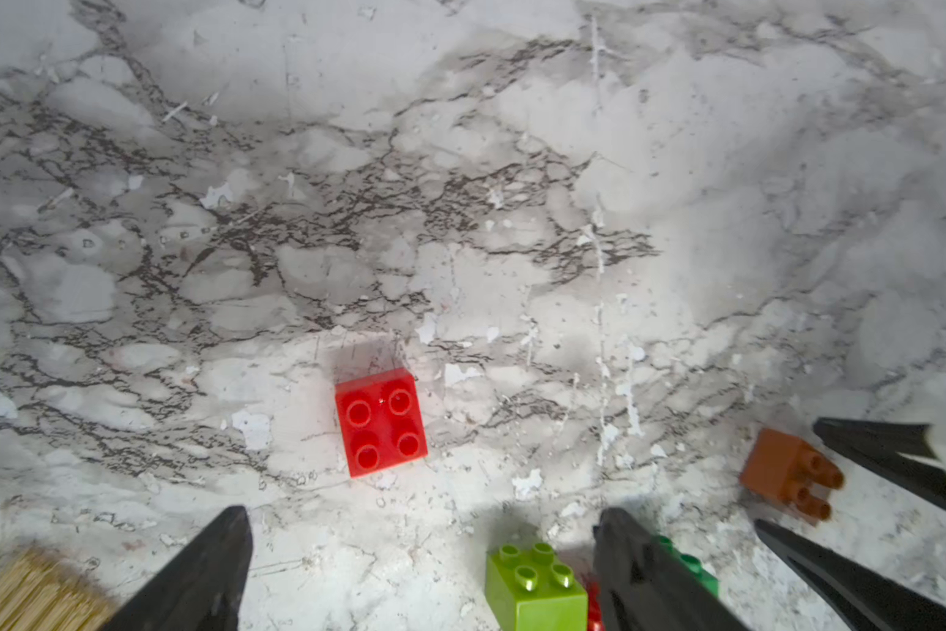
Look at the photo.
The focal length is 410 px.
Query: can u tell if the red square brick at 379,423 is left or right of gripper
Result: left
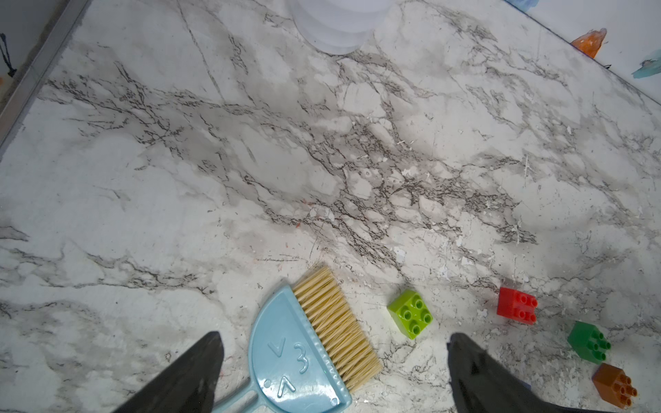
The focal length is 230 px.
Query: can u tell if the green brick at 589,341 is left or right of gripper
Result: right
